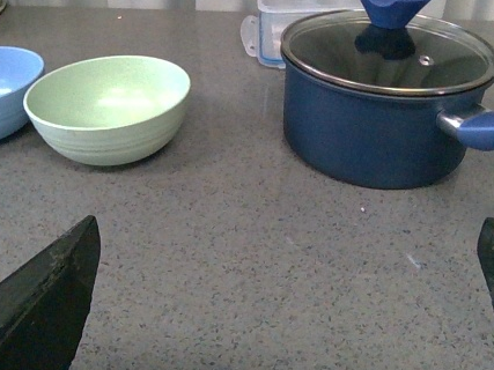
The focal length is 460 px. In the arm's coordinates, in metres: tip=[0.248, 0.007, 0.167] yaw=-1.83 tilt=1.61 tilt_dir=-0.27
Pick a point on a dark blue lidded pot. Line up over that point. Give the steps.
Dark blue lidded pot: pixel (391, 98)
Spot straight below the gripper: below the image
Offset right in the image ≈ 0.090 m
Offset up in the image ≈ 0.201 m
Image right, in the arm's axes = (cos(yaw), sin(yaw)) = (cos(-1.83), sin(-1.83)) = (-0.256, -0.967)
Image up, in the arm's axes = (-sin(yaw), cos(yaw)) = (0.967, -0.256)
Move = offset right × image right + offset up × image up = 0.090 × (-0.256, -0.967) + 0.201 × (0.967, -0.256) = (0.171, -0.138) m
Target = tip + move = (0.248, 0.007) + (0.171, -0.138) = (0.419, -0.131) m
Distance to move = √(0.171² + (-0.138)²) = 0.220 m
Lined up before moving (within 0.02 m)? 0.220 ≥ 0.02, so no
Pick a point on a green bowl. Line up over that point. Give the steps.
Green bowl: pixel (109, 106)
Spot straight below the gripper: below the image
Offset right in the image ≈ -0.137 m
Offset up in the image ≈ 0.317 m
Image right, in the arm's axes = (cos(yaw), sin(yaw)) = (cos(-1.83), sin(-1.83)) = (-0.256, -0.967)
Image up, in the arm's axes = (-sin(yaw), cos(yaw)) = (0.967, -0.256)
Move = offset right × image right + offset up × image up = -0.137 × (-0.256, -0.967) + 0.317 × (0.967, -0.256) = (0.342, 0.051) m
Target = tip + move = (0.248, 0.007) + (0.342, 0.051) = (0.590, 0.058) m
Distance to move = √(0.342² + 0.051²) = 0.346 m
Lined up before moving (within 0.02 m)? 0.346 ≥ 0.02, so no
